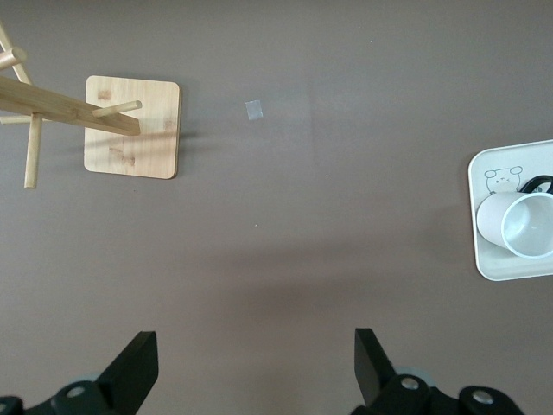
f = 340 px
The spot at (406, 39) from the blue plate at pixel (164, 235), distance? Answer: not in this picture
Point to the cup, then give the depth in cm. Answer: (519, 226), 55.2 cm
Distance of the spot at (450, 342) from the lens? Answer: 58.3 cm
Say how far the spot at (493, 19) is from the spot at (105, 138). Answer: 65.7 cm
